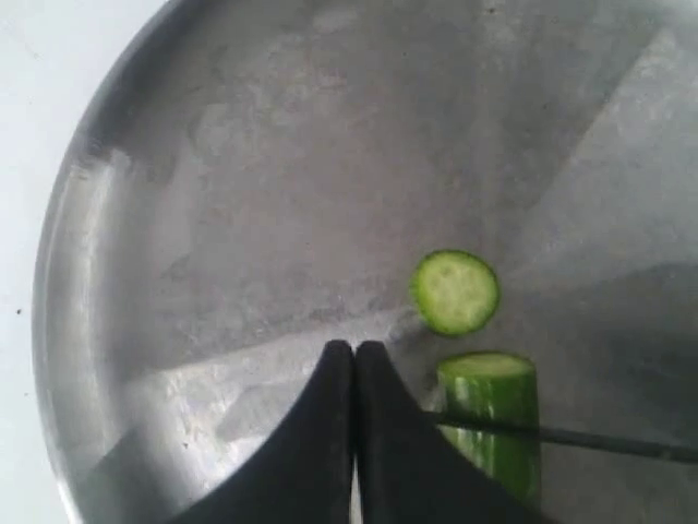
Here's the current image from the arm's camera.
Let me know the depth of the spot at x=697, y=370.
The depth is 15.9 centimetres.
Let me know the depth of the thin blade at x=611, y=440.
The depth is 15.5 centimetres.
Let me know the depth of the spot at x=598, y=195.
The depth is 17.1 centimetres.
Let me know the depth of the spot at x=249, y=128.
The depth is 18.0 centimetres.
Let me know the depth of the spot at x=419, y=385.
The depth is 15.9 centimetres.
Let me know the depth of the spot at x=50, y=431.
The depth is 16.1 centimetres.
